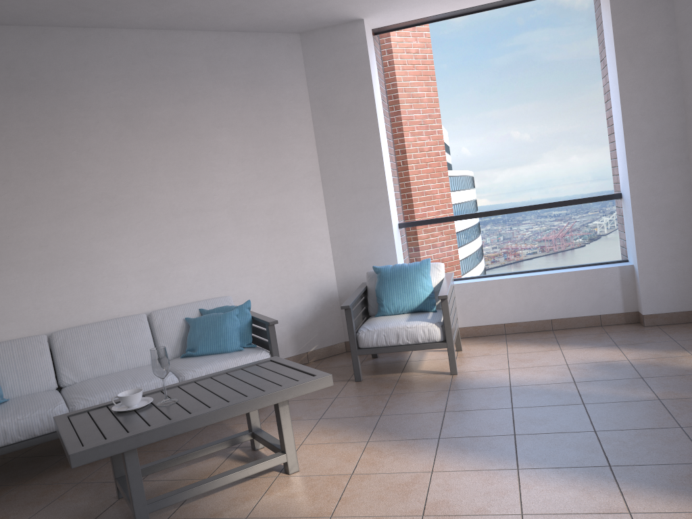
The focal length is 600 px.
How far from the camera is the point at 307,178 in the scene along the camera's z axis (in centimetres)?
535

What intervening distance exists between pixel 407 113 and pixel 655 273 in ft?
13.2

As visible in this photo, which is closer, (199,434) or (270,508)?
(270,508)

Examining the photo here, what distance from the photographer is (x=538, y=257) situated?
538 centimetres

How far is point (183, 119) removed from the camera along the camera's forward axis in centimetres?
478

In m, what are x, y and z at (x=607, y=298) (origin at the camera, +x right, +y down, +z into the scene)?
(2.22, 0.33, 5.10)

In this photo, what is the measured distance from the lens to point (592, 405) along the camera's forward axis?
11.2ft

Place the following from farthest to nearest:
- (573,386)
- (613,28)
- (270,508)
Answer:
(613,28), (573,386), (270,508)

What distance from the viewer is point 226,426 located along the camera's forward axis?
3968 millimetres

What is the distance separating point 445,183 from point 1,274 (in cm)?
565

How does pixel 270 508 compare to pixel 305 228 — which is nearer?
pixel 270 508

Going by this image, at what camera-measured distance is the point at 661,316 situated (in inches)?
192

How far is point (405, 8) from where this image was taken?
199 inches

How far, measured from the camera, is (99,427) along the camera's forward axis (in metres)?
2.80

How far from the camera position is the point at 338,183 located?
5.38m

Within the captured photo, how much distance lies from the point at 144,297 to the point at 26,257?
0.86 meters

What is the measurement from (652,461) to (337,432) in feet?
5.54

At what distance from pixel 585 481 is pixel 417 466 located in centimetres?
78

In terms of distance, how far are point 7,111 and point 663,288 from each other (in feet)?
16.8

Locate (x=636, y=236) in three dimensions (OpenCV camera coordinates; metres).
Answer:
(2.35, -0.19, 4.85)

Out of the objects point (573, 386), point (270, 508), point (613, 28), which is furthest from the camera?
point (613, 28)

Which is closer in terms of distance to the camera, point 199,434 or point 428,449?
point 428,449

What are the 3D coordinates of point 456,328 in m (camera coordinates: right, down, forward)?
(0.88, 0.54, 4.75)
